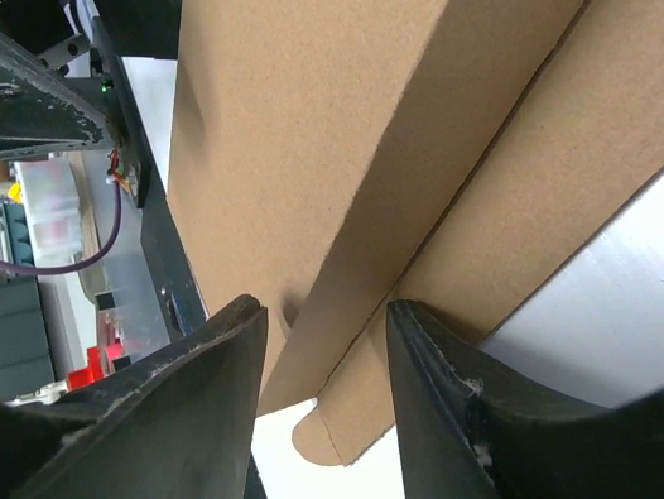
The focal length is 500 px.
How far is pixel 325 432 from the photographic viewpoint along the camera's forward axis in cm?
22.0

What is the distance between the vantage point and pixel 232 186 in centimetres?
17.2

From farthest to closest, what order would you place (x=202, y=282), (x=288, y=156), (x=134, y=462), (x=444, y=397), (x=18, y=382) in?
1. (x=18, y=382)
2. (x=202, y=282)
3. (x=288, y=156)
4. (x=444, y=397)
5. (x=134, y=462)

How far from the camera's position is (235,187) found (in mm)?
171

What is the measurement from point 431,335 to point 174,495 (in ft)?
0.188

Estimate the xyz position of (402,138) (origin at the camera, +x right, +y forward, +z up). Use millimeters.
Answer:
(14, 100, 22)

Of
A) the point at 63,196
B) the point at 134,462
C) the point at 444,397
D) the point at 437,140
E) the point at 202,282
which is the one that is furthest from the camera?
the point at 63,196

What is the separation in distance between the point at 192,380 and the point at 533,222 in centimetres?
7.6

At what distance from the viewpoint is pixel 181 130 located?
216 millimetres

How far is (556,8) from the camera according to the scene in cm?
8.8

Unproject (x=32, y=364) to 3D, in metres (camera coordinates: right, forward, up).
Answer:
(-1.189, 1.959, -0.456)

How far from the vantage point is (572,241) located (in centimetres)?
10.0

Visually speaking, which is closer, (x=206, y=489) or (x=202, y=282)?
(x=206, y=489)

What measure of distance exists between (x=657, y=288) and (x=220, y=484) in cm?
9.0

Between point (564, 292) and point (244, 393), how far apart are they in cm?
7.5

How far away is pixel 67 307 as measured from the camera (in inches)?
83.85

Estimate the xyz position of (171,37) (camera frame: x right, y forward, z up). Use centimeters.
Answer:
(-7.9, 23.9, 10.4)

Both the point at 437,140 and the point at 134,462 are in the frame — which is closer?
the point at 134,462

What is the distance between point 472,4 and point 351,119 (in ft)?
0.108

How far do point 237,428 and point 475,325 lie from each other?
0.209 ft

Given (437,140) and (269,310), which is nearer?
(437,140)

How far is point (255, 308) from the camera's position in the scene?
0.133 m

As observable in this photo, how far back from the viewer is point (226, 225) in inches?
7.35
